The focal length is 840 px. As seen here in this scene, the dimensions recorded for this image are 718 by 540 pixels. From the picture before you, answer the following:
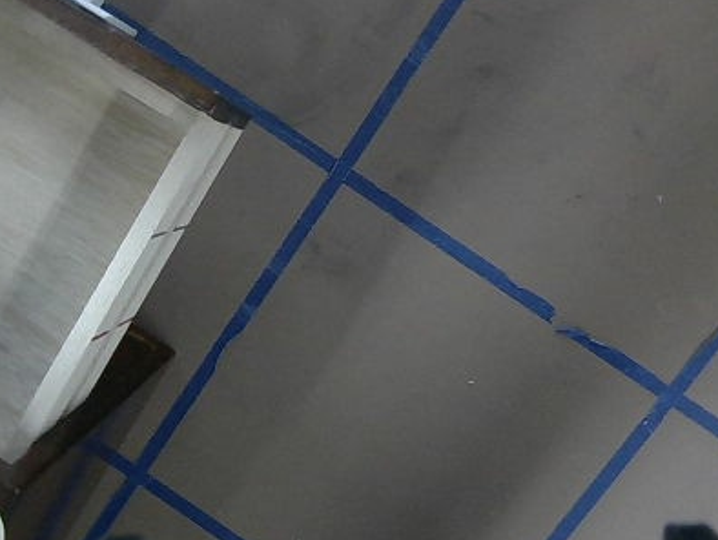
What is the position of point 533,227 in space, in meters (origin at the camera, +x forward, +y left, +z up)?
(0.502, -0.103, 0.026)

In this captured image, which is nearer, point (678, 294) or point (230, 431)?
point (678, 294)

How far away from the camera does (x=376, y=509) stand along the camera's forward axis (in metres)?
0.544

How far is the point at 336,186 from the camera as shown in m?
0.509

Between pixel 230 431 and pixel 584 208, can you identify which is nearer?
pixel 584 208

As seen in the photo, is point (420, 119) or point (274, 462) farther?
point (274, 462)

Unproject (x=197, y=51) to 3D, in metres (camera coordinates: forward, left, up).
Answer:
(0.503, 0.098, 0.132)

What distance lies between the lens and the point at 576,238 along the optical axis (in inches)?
19.68

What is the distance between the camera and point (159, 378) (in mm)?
542

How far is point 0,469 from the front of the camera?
0.339 m

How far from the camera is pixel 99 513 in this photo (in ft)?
1.848

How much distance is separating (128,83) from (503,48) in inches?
9.04

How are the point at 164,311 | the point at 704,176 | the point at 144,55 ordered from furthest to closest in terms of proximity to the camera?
the point at 164,311 → the point at 704,176 → the point at 144,55

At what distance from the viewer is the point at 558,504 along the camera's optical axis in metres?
0.530

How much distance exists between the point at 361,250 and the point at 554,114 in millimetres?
140

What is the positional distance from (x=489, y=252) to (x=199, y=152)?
0.215 meters

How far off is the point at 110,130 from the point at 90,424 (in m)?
0.141

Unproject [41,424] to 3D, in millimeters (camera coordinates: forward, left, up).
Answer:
(368, 138, -67)

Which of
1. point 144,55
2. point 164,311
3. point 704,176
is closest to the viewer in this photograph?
point 144,55

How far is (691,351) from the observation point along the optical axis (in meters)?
0.505

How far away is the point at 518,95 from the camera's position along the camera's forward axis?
48.9 cm

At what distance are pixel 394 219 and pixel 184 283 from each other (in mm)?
138

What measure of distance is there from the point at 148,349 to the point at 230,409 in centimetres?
6.6
